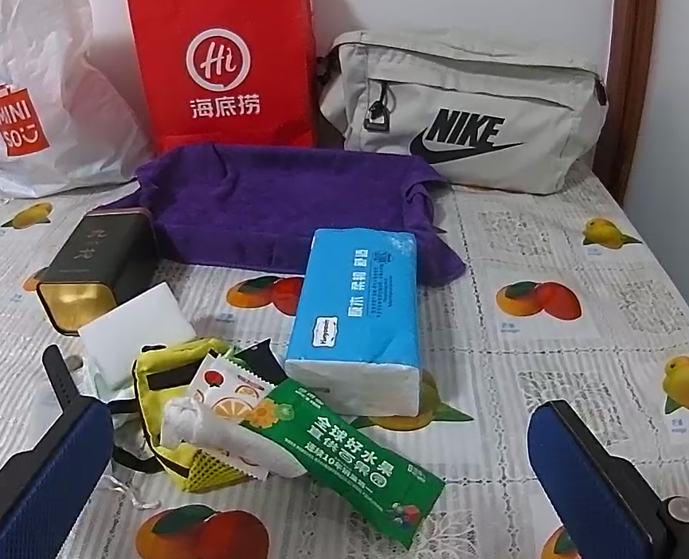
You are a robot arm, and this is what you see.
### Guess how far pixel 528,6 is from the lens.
63.2 cm

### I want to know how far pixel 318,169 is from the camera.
62.1 cm

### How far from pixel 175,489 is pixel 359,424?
13.5 cm

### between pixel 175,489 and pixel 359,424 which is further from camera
pixel 359,424

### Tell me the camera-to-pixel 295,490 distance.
29.4 cm

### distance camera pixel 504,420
33.1 cm

